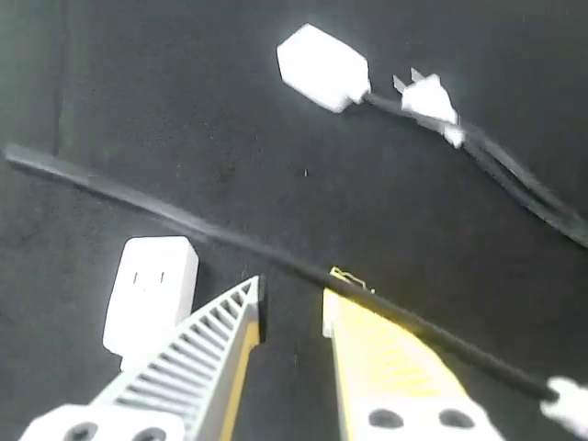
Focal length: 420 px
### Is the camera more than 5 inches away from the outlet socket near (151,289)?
Yes.

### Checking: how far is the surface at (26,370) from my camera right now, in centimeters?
18.2

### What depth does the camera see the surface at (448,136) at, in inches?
9.3

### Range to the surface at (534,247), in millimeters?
201

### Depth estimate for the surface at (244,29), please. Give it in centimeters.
29.8

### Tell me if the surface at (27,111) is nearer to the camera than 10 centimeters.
No.

